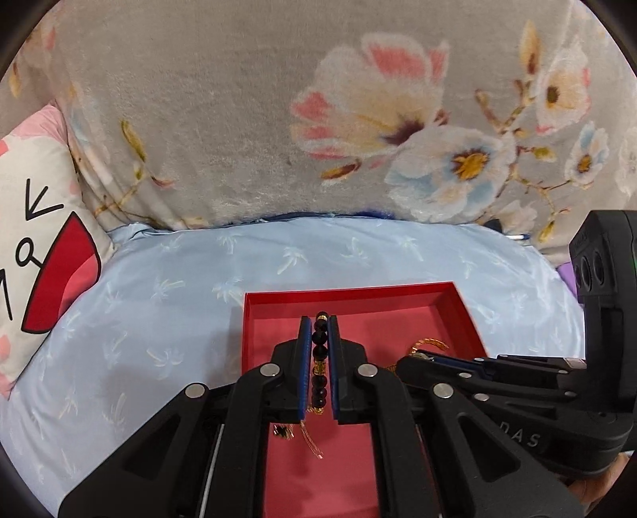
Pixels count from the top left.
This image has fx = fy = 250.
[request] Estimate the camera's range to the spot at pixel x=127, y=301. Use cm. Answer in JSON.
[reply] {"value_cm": 24.4}
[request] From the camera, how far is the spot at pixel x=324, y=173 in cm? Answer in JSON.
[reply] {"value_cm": 32.0}
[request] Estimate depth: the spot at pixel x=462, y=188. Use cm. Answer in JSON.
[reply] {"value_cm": 34.0}
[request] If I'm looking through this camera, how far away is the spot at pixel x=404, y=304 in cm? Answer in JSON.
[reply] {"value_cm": 28.2}
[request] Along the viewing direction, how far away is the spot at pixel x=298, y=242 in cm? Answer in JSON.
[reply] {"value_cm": 33.7}
